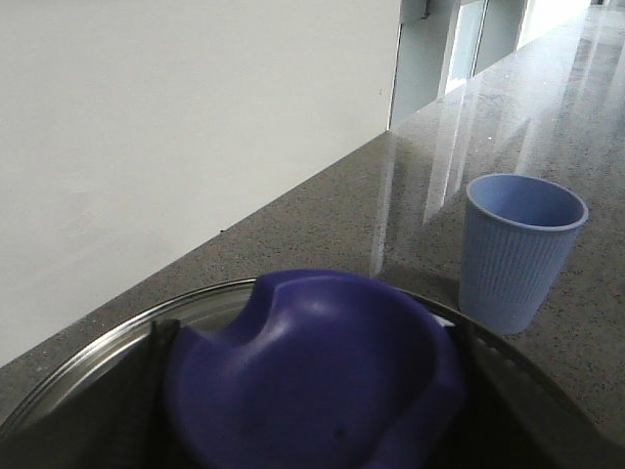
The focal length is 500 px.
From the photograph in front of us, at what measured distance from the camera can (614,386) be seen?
0.361 m

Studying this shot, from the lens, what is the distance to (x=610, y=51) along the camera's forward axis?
4.161 feet

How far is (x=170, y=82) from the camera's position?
392 mm

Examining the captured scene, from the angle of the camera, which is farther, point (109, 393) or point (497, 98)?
point (497, 98)

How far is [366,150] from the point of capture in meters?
0.694

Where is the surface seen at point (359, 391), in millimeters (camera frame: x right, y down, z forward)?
(9, 30, 97)

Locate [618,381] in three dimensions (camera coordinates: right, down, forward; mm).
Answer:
(217, 104, 364)

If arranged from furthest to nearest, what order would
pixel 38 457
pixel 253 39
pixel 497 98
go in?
1. pixel 497 98
2. pixel 253 39
3. pixel 38 457

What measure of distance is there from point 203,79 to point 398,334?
367mm

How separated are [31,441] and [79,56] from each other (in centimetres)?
31.7

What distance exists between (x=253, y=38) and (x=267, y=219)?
180mm

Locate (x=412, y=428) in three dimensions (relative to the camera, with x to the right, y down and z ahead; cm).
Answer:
(1.7, 3.2, 8.6)

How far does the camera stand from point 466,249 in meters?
0.388

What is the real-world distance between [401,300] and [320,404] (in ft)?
0.090

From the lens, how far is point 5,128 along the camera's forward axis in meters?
0.302

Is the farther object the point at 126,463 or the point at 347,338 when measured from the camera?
the point at 347,338

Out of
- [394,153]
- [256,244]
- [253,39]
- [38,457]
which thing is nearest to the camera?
[38,457]

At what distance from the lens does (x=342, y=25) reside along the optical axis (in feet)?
1.852

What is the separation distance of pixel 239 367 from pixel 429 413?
0.035 m

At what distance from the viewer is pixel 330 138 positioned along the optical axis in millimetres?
634

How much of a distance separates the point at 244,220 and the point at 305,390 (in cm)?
43.8

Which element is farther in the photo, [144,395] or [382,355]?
[382,355]

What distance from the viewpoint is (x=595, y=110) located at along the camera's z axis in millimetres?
866
